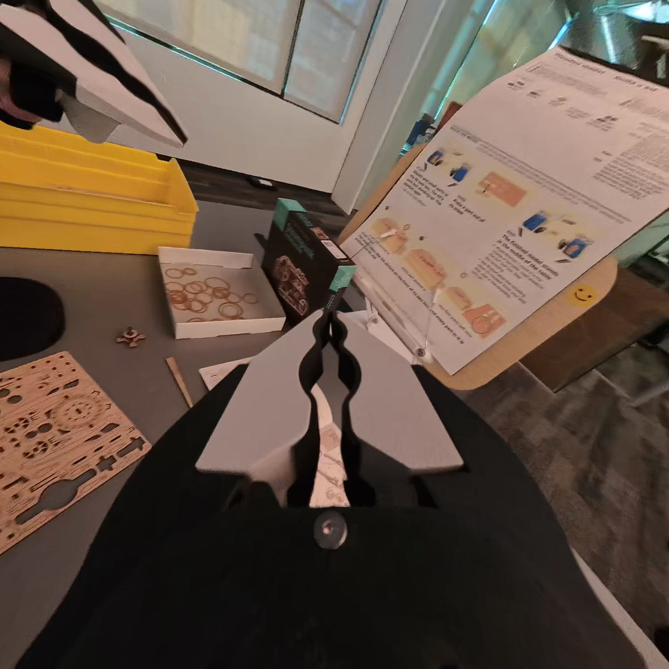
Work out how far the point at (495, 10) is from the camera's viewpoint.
3046 mm
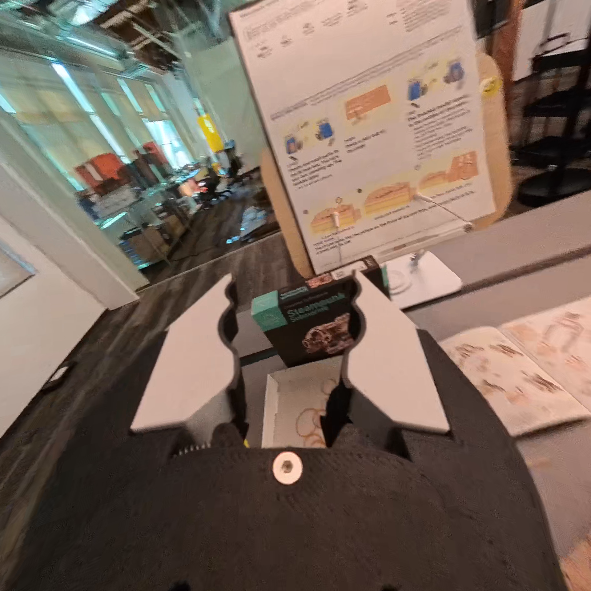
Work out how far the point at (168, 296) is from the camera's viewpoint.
2659 mm
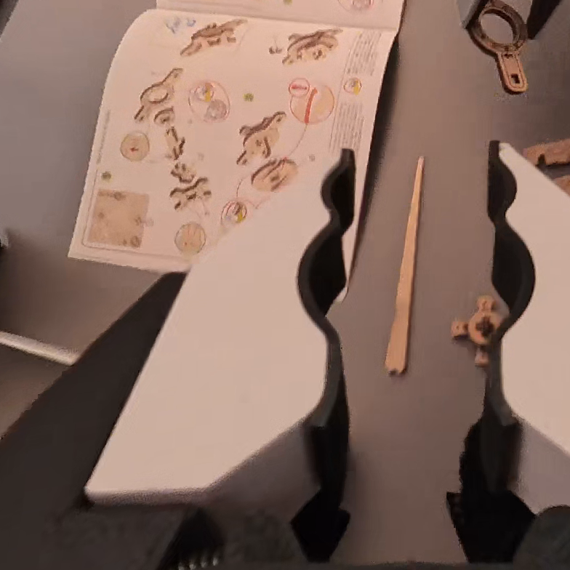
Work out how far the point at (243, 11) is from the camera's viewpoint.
327 mm
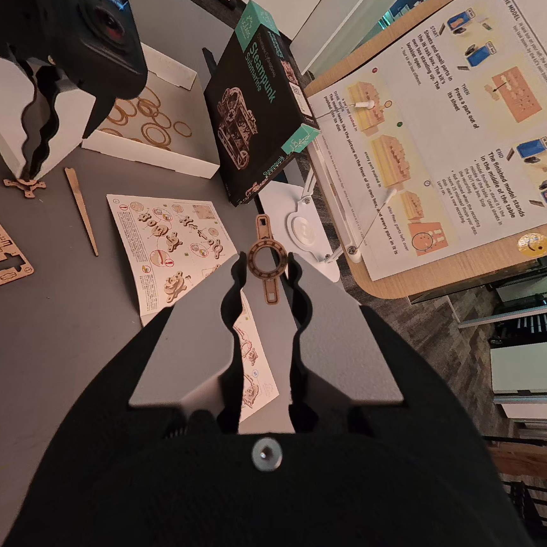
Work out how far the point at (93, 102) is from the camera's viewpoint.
215 mm
